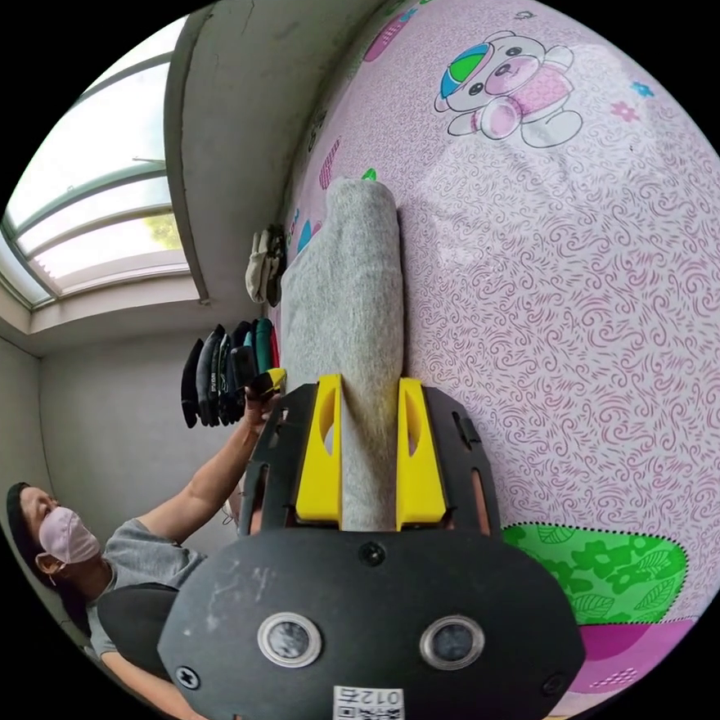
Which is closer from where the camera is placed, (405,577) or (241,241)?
(405,577)

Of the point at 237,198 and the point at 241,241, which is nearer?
the point at 237,198

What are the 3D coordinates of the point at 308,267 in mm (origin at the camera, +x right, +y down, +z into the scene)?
(-67, -118, 278)

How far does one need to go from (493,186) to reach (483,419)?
5.59 inches

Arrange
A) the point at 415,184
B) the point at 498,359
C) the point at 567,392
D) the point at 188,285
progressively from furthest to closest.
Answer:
the point at 188,285, the point at 415,184, the point at 498,359, the point at 567,392

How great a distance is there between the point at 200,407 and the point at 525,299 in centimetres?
107.6

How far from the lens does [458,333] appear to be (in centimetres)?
13.9

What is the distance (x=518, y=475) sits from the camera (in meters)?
0.099

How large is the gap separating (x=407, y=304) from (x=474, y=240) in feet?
0.257

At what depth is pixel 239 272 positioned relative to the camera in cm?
127.0

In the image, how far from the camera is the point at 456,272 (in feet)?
0.446

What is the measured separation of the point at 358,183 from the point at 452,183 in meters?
0.085

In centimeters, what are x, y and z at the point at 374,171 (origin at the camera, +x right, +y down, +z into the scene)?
(1.3, -21.5, 21.1)

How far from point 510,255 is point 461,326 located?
0.053 meters

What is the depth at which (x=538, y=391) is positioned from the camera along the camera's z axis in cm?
9.1

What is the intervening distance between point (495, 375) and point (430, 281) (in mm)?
83

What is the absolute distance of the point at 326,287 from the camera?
0.783ft

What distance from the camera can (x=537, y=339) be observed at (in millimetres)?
91

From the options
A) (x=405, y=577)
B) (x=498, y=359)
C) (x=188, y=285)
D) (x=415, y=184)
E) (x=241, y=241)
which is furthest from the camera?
(x=188, y=285)

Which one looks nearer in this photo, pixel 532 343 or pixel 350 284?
pixel 532 343

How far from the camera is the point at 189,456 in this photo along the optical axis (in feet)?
5.154

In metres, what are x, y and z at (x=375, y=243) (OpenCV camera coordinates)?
(0.011, -0.092, 0.167)

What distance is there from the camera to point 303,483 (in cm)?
6.5
